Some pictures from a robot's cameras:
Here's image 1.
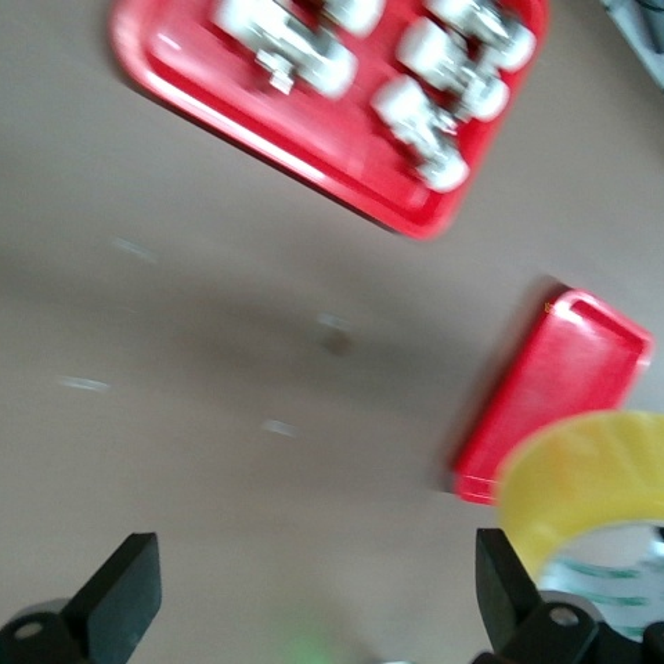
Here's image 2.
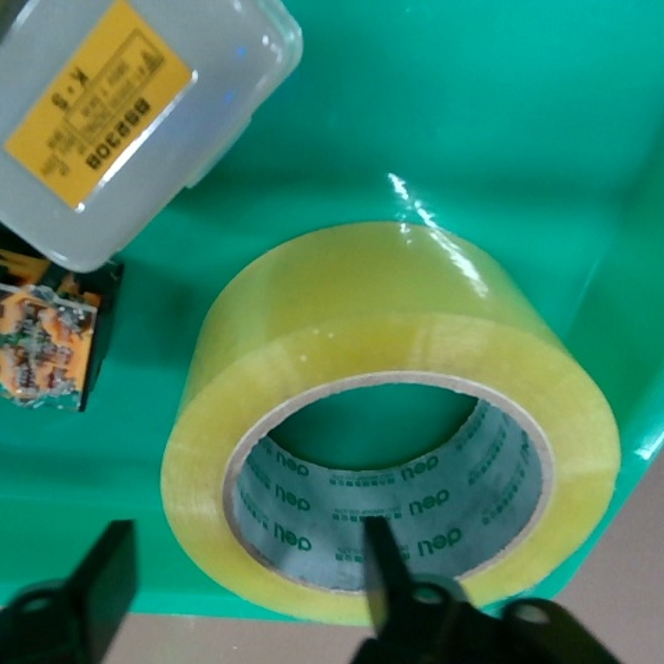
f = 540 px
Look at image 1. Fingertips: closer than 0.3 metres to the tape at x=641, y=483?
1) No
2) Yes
2
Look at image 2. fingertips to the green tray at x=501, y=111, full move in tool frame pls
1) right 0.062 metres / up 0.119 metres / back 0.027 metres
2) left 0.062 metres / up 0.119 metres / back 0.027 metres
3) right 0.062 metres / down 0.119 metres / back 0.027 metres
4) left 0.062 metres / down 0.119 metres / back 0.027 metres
1
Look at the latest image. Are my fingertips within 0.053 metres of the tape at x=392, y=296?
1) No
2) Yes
1
